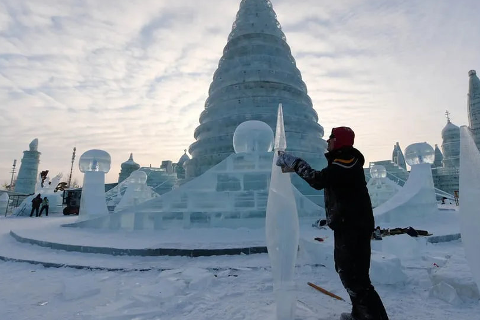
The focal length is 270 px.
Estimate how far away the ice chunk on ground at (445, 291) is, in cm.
278.3
